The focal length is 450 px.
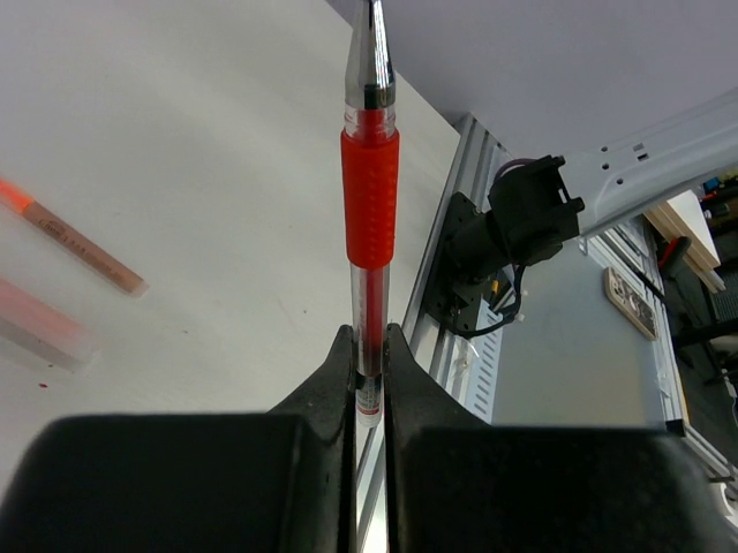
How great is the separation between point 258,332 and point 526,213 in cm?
26.2

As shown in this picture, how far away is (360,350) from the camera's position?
0.125 m

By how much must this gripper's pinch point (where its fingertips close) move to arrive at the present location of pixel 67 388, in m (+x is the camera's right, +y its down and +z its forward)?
(-0.169, 0.043, 0.098)

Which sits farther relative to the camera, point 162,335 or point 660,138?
point 660,138

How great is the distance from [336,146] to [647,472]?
18.83 inches

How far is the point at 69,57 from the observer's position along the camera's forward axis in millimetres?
330

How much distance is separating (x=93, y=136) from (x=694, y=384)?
3903mm

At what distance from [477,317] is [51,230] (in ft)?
1.281

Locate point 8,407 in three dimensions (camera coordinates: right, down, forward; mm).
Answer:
(-188, 66, 229)

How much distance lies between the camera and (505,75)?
663 millimetres

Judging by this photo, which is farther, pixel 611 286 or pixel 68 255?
pixel 611 286

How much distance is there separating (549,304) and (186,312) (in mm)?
488

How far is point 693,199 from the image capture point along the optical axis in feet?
3.807

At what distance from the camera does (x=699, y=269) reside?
3.506 ft

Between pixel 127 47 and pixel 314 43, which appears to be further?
pixel 314 43

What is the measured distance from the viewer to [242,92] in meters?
0.427

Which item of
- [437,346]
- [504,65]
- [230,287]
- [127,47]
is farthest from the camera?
[504,65]

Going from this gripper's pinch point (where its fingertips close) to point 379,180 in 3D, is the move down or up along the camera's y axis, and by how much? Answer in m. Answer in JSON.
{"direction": "up", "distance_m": 0.038}

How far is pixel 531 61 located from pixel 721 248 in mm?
4227

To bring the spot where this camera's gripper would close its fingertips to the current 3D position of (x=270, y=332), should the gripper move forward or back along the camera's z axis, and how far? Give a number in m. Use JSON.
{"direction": "forward", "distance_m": 0.192}

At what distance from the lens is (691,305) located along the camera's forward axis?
3898 mm

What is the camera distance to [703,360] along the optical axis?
3.561 metres

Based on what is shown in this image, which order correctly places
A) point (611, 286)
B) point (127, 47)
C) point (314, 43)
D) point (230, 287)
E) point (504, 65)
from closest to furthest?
point (230, 287) → point (127, 47) → point (314, 43) → point (504, 65) → point (611, 286)

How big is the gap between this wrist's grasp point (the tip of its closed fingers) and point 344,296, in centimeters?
25.4

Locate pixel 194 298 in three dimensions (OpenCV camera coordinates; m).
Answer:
(-0.127, 0.014, 0.314)

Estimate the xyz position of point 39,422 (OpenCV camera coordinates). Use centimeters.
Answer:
(-17.6, 7.5, 23.4)

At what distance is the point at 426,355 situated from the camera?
0.435 metres
